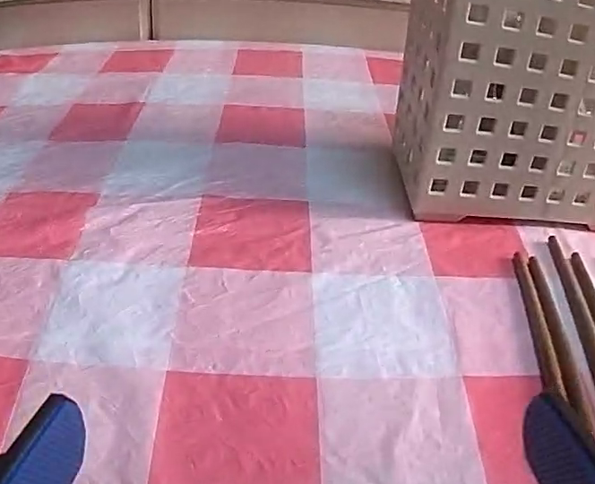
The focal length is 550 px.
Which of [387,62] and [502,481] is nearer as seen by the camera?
[502,481]

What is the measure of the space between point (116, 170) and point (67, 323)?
0.392 ft

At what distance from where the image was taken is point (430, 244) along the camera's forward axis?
0.892ft

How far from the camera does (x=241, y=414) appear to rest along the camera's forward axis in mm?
188

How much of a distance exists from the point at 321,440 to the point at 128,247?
131 millimetres

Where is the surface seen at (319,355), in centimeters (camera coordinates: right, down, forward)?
(0.8, 4.4, 21.2)

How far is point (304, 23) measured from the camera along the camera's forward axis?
475 mm

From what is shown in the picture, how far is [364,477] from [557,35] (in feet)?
0.66

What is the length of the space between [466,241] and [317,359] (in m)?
0.11

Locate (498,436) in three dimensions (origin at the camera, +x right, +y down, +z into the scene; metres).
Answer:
(0.074, 0.071, 0.185)

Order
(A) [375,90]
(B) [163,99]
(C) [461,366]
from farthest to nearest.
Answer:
(A) [375,90]
(B) [163,99]
(C) [461,366]

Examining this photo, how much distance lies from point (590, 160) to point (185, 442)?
23.6 centimetres

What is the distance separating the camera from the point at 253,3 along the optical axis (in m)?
0.46

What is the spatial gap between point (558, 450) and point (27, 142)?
0.34 meters

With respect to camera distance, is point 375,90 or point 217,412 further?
point 375,90

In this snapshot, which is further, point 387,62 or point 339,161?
point 387,62

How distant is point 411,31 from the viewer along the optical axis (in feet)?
0.94

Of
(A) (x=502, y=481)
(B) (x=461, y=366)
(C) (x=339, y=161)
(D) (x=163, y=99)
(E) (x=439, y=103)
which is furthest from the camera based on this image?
(D) (x=163, y=99)

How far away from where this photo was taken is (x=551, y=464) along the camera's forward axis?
0.327 feet

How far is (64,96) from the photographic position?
0.39 m

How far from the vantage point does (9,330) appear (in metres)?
0.21

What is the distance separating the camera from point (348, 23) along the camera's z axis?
47.5 cm

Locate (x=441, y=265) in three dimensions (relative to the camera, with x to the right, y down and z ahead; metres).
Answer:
(0.069, 0.011, 0.260)
